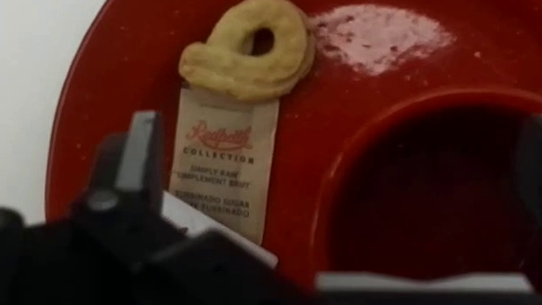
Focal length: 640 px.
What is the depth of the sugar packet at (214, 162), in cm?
27.1
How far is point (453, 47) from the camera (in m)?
0.26
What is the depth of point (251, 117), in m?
0.27
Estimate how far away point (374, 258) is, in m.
0.26
